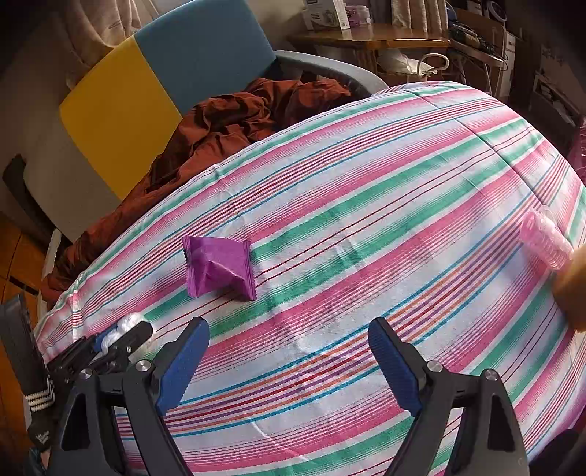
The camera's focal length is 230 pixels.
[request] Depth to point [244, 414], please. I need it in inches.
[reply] 5.6
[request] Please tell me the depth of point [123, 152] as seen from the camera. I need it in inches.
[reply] 22.3
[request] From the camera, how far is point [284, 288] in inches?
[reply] 7.1
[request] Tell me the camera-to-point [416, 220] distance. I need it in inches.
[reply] 6.7
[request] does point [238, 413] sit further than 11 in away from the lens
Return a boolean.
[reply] False
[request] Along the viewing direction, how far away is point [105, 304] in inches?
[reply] 9.1
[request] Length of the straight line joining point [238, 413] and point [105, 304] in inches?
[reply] 9.3
